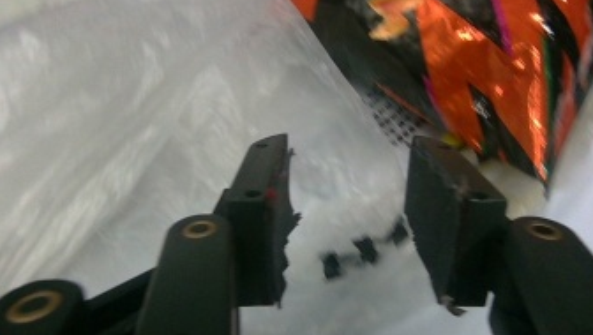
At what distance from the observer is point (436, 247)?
0.279 ft

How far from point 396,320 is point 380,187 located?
0.174 feet

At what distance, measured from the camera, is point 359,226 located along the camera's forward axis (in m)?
0.155

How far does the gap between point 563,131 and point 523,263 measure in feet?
0.395

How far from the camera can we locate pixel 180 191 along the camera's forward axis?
17.8 cm

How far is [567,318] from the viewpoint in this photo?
5.0 cm

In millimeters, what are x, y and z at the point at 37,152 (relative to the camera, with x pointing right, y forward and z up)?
(-129, 196, 8)

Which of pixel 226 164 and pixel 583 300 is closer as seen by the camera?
pixel 583 300

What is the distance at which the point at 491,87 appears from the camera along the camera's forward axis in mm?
143

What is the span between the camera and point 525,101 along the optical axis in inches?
5.55

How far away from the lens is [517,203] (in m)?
0.145

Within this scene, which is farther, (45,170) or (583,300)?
(45,170)

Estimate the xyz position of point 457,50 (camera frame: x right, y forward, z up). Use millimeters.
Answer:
(62, 142, 45)

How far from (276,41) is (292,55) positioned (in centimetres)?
1.4

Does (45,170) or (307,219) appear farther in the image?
(45,170)

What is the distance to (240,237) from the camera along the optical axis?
3.03 inches

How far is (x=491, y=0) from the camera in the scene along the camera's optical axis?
142 mm

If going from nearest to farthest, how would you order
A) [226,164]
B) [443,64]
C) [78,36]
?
[443,64] < [226,164] < [78,36]

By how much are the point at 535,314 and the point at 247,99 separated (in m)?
0.167

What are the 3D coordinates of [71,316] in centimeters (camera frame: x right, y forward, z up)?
(-3.2, 5.6, -2.1)

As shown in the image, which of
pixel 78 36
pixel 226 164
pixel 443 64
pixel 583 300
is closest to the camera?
pixel 583 300

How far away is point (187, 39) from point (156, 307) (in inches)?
7.79

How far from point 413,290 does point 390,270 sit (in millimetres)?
11
